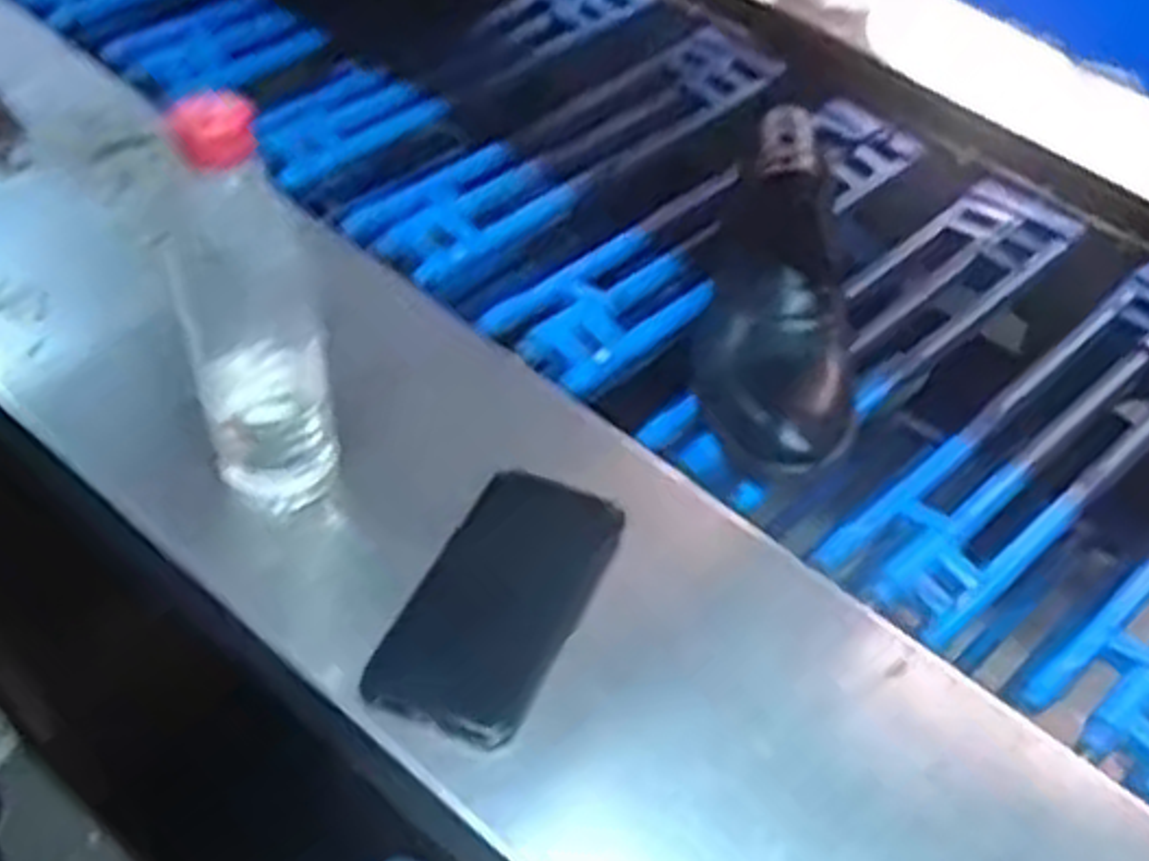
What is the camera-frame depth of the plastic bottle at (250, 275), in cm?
68.2
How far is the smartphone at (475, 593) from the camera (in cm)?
71.1
